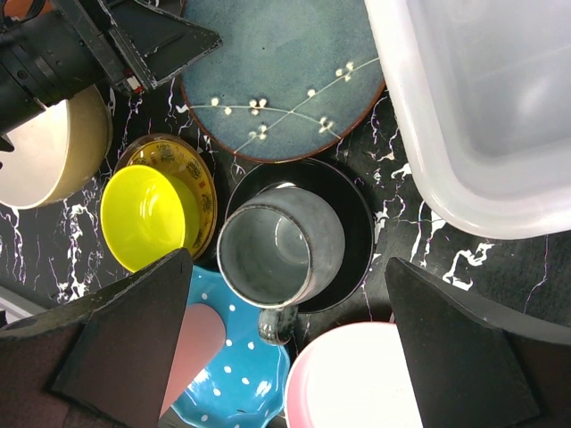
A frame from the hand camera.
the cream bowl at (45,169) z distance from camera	418 millimetres.
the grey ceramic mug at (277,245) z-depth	347 millimetres.
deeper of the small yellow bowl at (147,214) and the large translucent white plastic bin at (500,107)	The small yellow bowl.
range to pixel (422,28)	263 millimetres.
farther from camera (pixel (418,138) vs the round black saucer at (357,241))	The round black saucer at (357,241).
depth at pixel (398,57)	173 millimetres.
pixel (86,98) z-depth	347 millimetres.
